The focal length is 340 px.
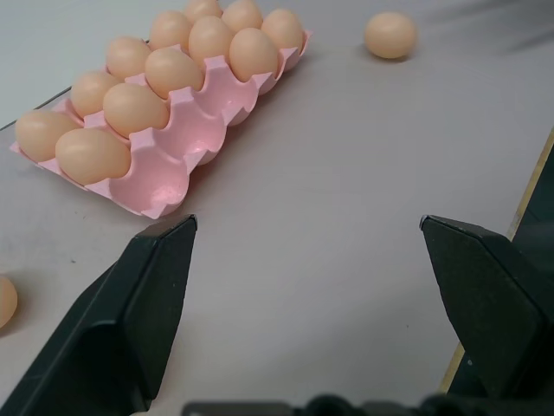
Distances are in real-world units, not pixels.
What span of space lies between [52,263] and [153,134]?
0.103 meters

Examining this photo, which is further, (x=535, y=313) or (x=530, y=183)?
(x=530, y=183)

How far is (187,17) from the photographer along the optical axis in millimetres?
305

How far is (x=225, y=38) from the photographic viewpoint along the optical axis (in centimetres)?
27.2

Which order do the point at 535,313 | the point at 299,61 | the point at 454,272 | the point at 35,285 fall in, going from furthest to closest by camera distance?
the point at 299,61 → the point at 35,285 → the point at 454,272 → the point at 535,313

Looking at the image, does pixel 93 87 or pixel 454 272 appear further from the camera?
pixel 93 87

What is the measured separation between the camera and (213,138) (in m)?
0.240

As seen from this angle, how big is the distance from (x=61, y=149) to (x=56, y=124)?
0.107 ft

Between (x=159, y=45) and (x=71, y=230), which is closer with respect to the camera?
(x=71, y=230)

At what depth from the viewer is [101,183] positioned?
8.13 inches

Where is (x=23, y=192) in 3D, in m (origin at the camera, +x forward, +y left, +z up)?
(0.246, 0.184, 0.012)

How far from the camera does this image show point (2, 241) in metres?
0.223

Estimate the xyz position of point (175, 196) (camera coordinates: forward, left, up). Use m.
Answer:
(0.219, 0.065, 0.008)

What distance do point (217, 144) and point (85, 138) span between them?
0.082 m

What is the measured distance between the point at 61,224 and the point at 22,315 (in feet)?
0.201

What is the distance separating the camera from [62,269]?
0.208m

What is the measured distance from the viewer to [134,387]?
6.7cm

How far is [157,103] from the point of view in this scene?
23.8cm

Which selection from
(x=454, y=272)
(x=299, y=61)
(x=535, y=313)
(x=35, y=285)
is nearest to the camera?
(x=535, y=313)

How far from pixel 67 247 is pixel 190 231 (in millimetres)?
162

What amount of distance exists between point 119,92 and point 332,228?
0.167 m

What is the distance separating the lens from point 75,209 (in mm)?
235

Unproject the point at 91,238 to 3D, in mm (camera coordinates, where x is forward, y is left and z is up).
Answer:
(220, 121, -19)
